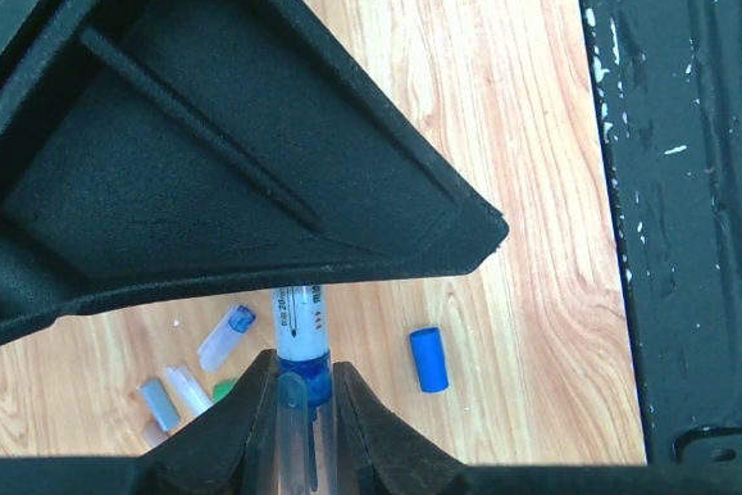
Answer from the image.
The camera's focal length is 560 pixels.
Distance from the claw tips to the blue cap at (426, 343) is estimated at 0.146 meters.
